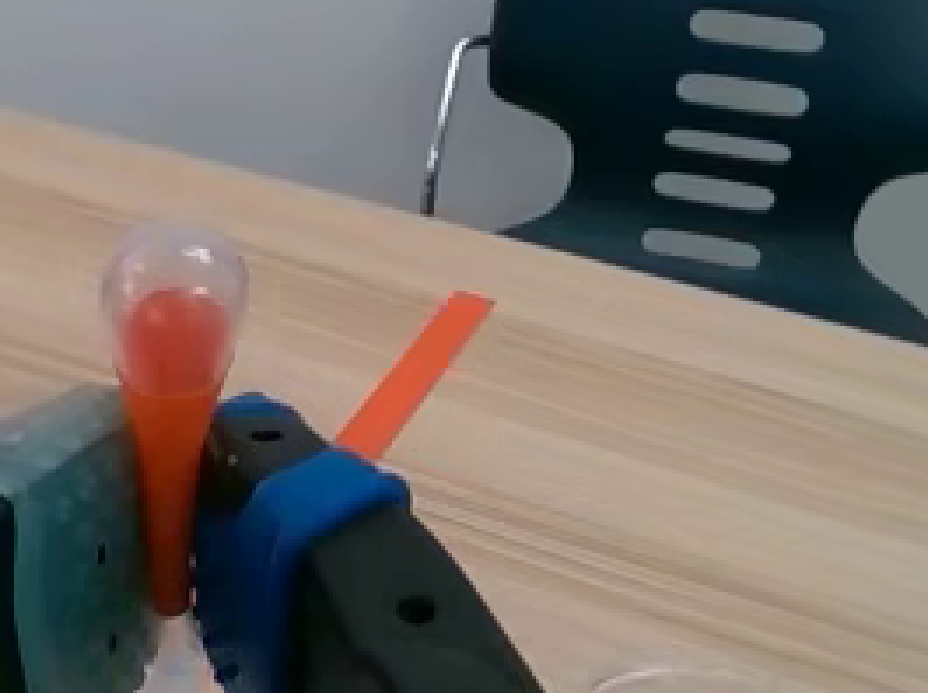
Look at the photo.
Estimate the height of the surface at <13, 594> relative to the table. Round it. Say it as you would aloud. Twenty-five centimetres.
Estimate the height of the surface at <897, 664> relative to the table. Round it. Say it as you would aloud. Zero centimetres.
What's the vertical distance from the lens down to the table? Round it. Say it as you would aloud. Thirty-one centimetres.
